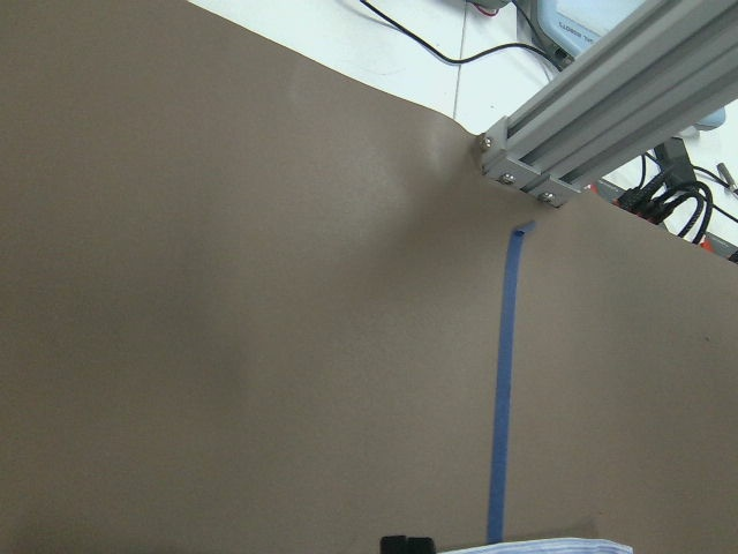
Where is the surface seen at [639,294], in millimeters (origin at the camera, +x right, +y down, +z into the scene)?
(191, 10, 380)

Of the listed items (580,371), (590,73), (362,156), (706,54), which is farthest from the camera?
(580,371)

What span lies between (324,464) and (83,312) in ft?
0.40

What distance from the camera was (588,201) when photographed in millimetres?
383

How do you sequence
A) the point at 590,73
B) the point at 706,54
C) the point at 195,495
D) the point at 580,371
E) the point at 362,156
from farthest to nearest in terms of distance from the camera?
the point at 580,371, the point at 362,156, the point at 590,73, the point at 706,54, the point at 195,495

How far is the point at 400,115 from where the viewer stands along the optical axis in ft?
1.08

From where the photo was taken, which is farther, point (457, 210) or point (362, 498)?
point (457, 210)

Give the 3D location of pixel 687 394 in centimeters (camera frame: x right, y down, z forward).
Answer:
(22.0, 7.9, 37.1)

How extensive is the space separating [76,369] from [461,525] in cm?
18.9

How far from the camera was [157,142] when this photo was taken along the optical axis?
25.6cm

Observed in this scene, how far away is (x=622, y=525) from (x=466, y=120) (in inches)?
14.25

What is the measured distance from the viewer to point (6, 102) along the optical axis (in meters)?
0.23

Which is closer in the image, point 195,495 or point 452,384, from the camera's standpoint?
point 195,495

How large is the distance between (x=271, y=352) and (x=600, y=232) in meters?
0.26

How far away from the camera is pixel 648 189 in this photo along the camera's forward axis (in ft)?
1.66

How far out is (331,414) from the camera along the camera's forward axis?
0.827ft

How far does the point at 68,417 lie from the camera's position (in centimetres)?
20.6

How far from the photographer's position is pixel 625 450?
1.075 feet

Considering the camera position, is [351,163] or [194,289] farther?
[351,163]

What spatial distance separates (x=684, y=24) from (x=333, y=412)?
23.1 cm

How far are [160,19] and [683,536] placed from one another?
0.42 metres

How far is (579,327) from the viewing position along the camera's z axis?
343 millimetres

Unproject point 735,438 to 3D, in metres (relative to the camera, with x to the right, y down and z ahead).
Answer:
(0.260, 0.112, 0.379)
